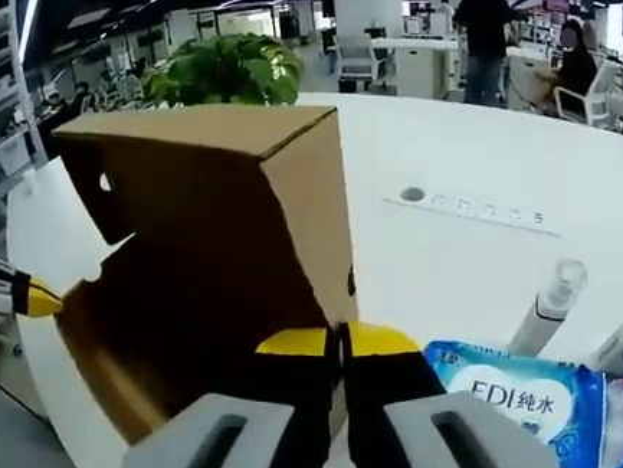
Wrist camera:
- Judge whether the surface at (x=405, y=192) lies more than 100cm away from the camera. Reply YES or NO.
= NO
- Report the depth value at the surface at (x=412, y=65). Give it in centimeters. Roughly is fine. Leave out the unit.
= 260
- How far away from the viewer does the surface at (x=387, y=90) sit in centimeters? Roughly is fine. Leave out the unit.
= 303
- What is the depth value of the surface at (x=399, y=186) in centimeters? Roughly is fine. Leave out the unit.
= 50
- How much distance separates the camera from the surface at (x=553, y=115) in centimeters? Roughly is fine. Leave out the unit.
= 178
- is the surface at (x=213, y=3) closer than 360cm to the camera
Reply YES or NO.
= NO
